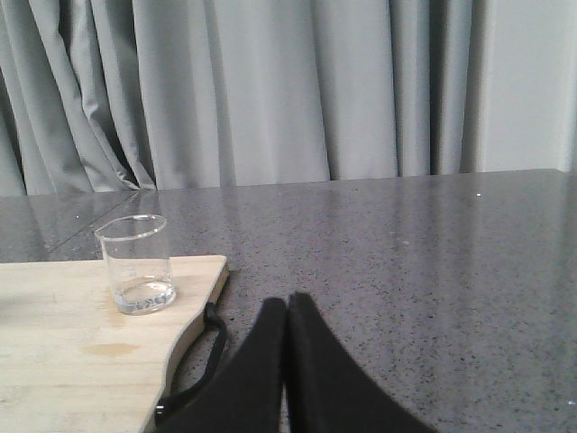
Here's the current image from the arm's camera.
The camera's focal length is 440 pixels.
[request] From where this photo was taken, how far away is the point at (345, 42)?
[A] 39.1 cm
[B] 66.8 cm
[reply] [B]
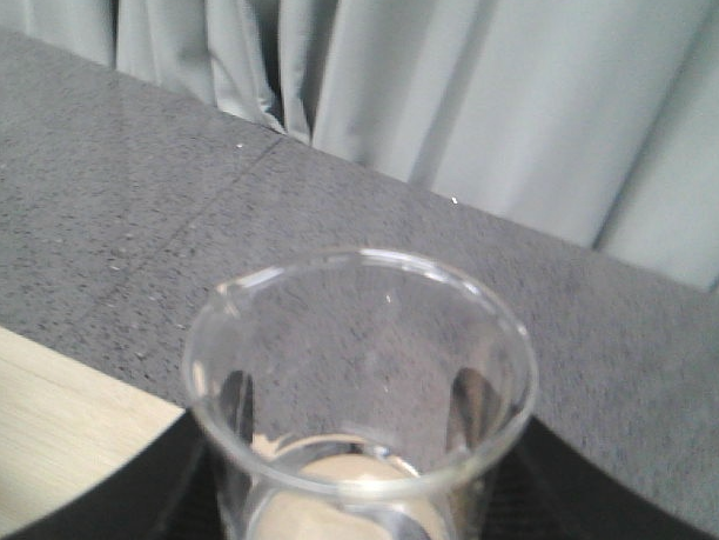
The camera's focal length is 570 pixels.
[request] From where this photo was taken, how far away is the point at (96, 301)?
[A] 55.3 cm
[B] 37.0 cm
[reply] [B]
